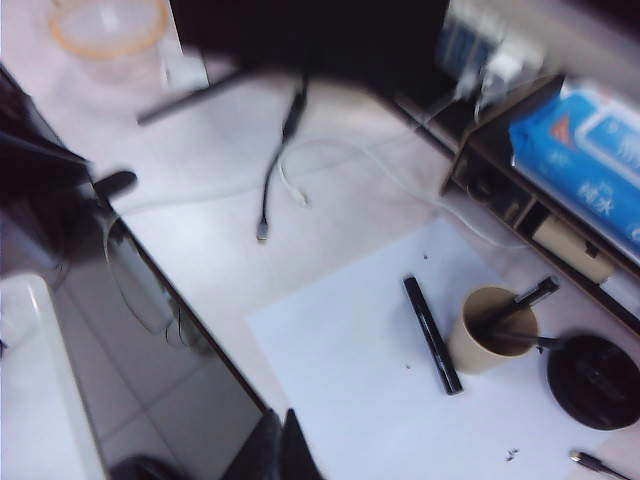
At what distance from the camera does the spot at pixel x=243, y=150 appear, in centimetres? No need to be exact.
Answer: Roughly 66 centimetres.
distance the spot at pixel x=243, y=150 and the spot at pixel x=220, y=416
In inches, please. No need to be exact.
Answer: Roughly 28 inches.
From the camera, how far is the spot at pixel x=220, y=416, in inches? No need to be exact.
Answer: Roughly 43 inches.
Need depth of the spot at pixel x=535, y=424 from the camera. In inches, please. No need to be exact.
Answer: Roughly 19 inches.
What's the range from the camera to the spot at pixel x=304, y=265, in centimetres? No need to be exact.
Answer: Roughly 56 centimetres.
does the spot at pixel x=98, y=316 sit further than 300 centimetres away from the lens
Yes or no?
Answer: No.
